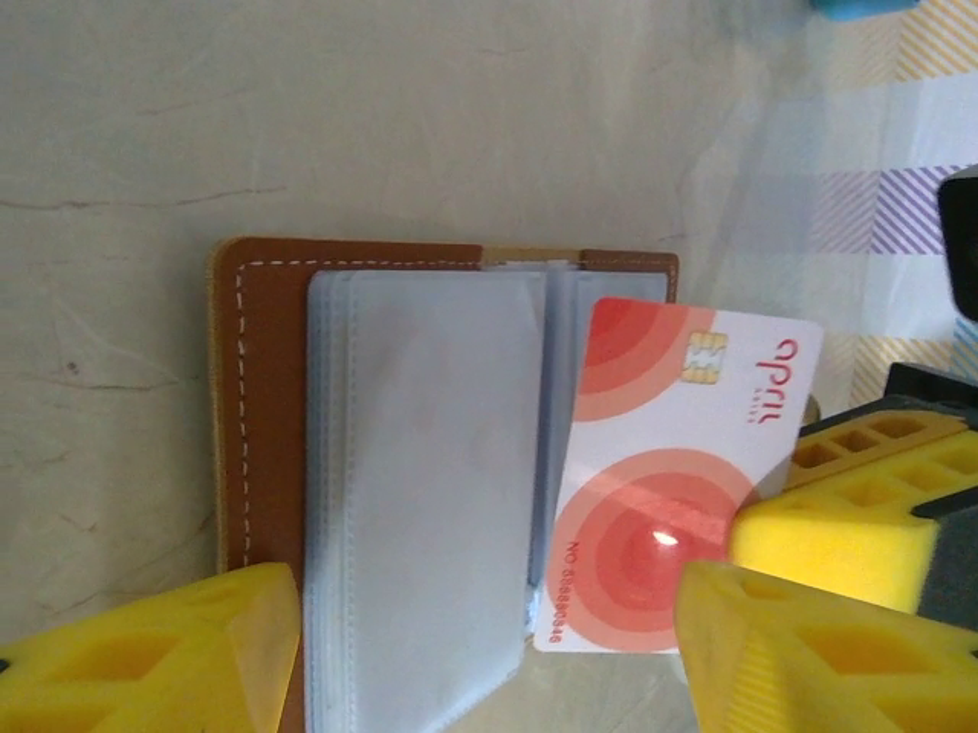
(1) The card @ x=691, y=393: how wide?
A: 10 cm
B: 5 cm
Solution: B
(2) Find the real distance, not the image one, between the brown cover @ x=260, y=275 and the card @ x=691, y=393.
A: 42 cm
B: 20 cm
C: 9 cm
D: 89 cm
Solution: C
(3) What depth would a depth sensor at the camera report for the card @ x=691, y=393?
A: 8 cm
B: 13 cm
Solution: B
